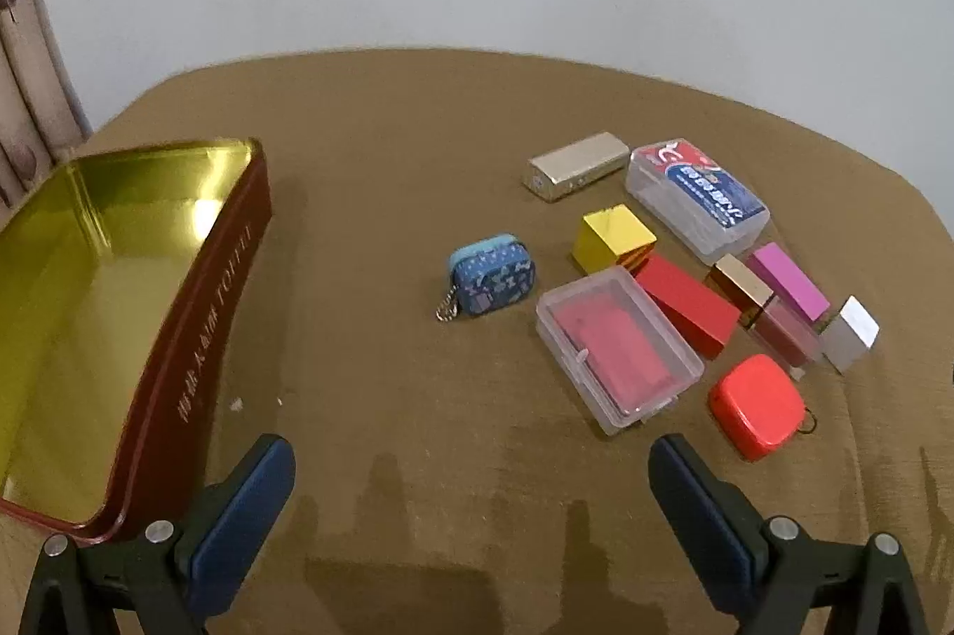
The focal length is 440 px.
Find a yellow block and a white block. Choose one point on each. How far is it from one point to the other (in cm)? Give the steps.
Yellow block: pixel (609, 235), depth: about 22.7 cm
White block: pixel (844, 326), depth: about 20.8 cm
Difference across the image: about 17.6 cm
Depth difference = 22.7 - 20.8 = 1.9 cm
Distance = sqrt(difference across the image^2 + depth difference^2) = sqrt(17.6^2 + 1.9^2) = 17.7 cm
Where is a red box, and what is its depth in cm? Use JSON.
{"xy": [703, 317], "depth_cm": 21.7}
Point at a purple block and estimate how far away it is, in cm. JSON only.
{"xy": [769, 263], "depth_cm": 24.8}
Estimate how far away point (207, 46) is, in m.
0.505
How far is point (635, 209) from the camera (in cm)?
29.5
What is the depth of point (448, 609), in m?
0.140
